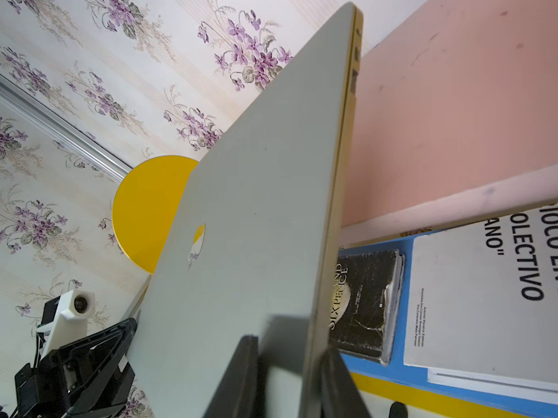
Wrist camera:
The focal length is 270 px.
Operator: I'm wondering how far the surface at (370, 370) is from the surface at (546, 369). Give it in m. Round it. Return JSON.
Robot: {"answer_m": 0.20}
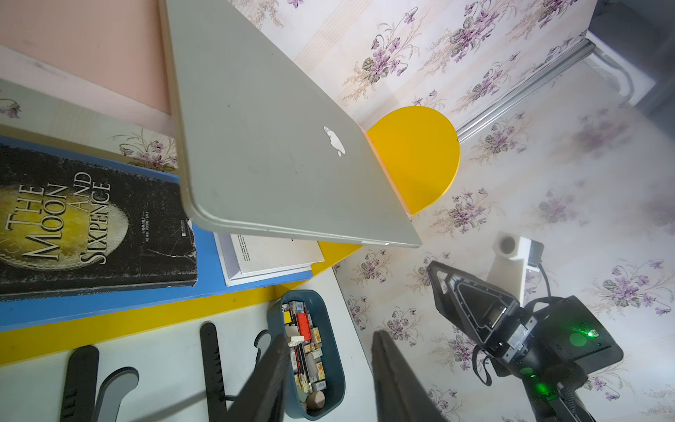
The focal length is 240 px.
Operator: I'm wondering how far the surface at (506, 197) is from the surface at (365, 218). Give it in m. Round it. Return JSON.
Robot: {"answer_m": 0.71}
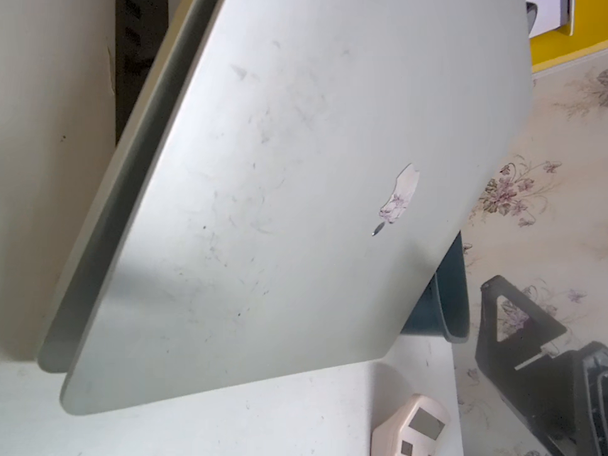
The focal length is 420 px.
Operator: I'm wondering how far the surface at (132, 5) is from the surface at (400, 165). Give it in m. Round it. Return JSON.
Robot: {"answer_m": 0.15}
